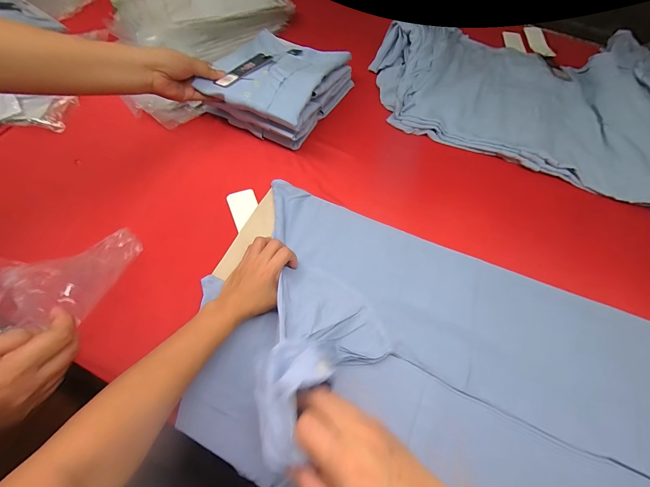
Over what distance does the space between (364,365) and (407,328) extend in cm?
8.3

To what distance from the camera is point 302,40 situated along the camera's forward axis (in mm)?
702

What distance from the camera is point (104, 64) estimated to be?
0.69 meters

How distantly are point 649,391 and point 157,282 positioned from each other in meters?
0.72

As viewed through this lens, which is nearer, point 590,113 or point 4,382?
point 4,382

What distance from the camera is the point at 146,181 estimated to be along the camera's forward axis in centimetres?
53.2

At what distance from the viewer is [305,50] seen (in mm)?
591

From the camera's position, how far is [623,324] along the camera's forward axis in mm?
405

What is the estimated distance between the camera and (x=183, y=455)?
837mm

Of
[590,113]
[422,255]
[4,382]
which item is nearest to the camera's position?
[4,382]

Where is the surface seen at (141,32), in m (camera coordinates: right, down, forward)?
(-0.392, -0.451, 0.601)

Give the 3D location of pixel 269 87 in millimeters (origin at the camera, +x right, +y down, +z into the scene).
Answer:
(-98, -276, 497)

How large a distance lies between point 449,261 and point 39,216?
0.80 m

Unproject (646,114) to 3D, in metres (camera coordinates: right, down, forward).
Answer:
(0.622, -0.249, 0.544)

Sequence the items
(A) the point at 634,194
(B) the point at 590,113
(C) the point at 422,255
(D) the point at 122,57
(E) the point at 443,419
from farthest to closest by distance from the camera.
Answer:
(D) the point at 122,57, (B) the point at 590,113, (A) the point at 634,194, (C) the point at 422,255, (E) the point at 443,419

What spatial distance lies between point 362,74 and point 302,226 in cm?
43.4

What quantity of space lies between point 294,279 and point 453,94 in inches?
21.16

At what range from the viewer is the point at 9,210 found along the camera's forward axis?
1.826 feet

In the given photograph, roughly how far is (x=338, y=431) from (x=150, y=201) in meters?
0.51

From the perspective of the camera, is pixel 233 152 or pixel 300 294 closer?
pixel 300 294

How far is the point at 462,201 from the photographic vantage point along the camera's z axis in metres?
0.55

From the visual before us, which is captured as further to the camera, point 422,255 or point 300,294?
point 422,255

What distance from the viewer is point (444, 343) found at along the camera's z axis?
0.40m
